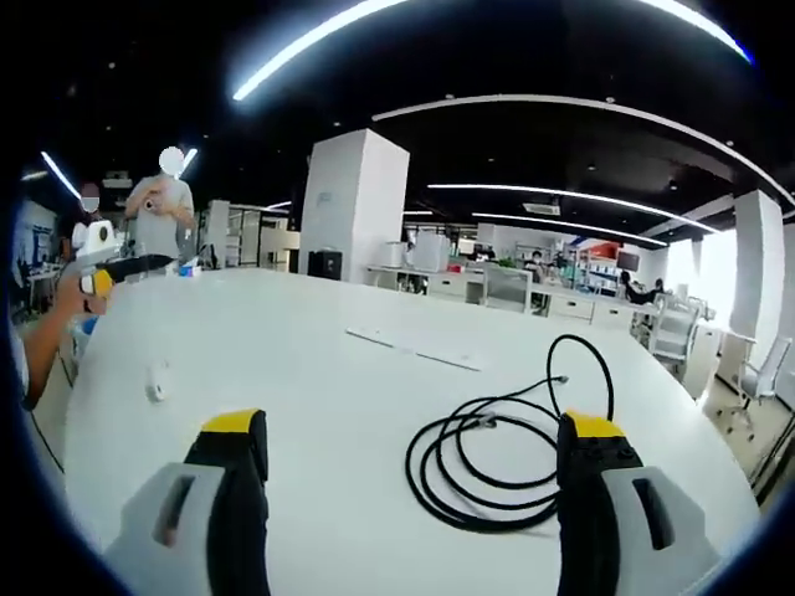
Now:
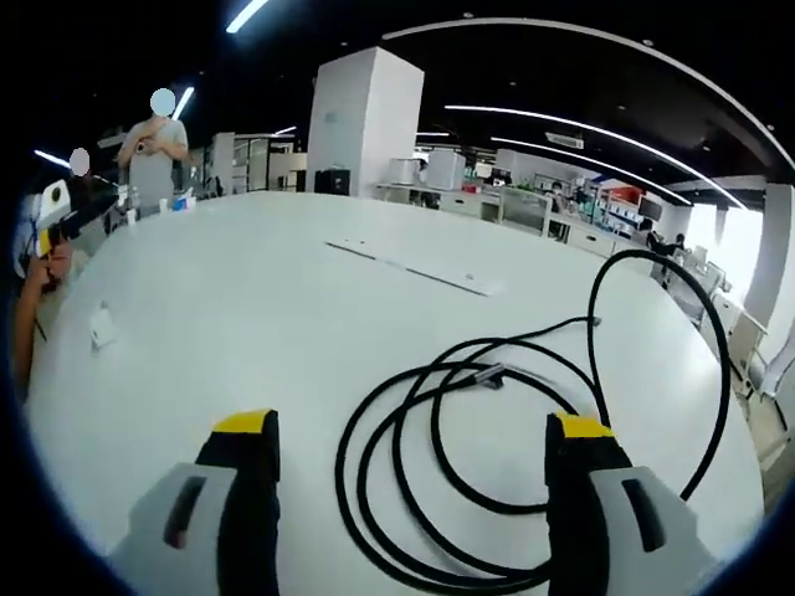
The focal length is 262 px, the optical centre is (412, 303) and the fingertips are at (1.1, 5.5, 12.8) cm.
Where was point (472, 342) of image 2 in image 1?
[473, 401]
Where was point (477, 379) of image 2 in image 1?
[480, 422]
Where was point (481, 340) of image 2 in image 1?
[480, 399]
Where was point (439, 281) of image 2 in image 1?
[442, 362]
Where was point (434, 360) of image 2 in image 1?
[451, 414]
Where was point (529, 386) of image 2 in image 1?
[516, 425]
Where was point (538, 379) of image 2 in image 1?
[522, 420]
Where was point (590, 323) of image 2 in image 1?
[557, 381]
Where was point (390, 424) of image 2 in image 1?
[432, 450]
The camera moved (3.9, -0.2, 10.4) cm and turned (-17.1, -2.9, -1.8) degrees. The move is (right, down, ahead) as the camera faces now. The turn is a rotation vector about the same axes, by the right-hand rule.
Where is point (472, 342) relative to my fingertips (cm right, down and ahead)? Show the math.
In image 1: (473, 401)
Lens distortion: too large to triangulate
Estimated depth ≈ 19.6 cm
Right of the camera = (x - centre x) · depth / focal length = (472 - 412) · 19.6 / 262 = 4.5 cm
Down from the camera = (y - centre y) · depth / focal length = (342 - 303) · 19.6 / 262 = 2.9 cm
Offset = (right, down, depth) - fingertips = (4.5, 2.9, 19.6) - (1.1, 5.5, 12.8) = (3.4, -2.6, 6.8) cm
Would the fingertips close on that exact spot? no
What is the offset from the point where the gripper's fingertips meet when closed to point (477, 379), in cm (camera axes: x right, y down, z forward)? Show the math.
In image 1: (480, 422)
Lens distortion: too large to triangulate
Estimated depth ≈ 17.3 cm
Right of the camera ≈ 4.5 cm
Down from the camera ≈ 5.3 cm
Offset = (right, down, depth) - fingertips = (4.5, 5.3, 17.3) - (1.1, 5.5, 12.8) = (3.4, -0.2, 4.5) cm
Would the fingertips close on that exact spot? no
